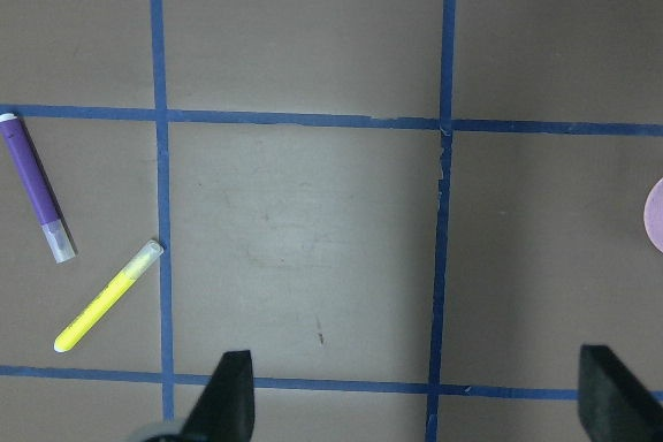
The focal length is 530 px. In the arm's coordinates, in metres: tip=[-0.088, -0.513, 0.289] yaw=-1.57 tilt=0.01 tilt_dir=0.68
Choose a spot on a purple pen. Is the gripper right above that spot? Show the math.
Purple pen: pixel (14, 134)
Spot straight below the gripper: (390, 197)
Offset right in the image ≈ -0.313 m
Offset up in the image ≈ 0.062 m
Image right, in the arm's axes = (cos(yaw), sin(yaw)) = (cos(-1.57), sin(-1.57)) = (0.001, -1.000)
Image up, in the arm's axes = (-sin(yaw), cos(yaw)) = (1.000, 0.001)
Move = offset right * image right + offset up * image up = -0.313 * (0.001, -1.000) + 0.062 * (1.000, 0.001) = (0.062, 0.313) m
New position = tip + move = (-0.088, -0.513) + (0.062, 0.313) = (-0.026, -0.200) m
Length of the move = sqrt(0.062^2 + 0.313^2) = 0.319 m
Lined up (within 0.02 m)? 0.319 >= 0.02, so no
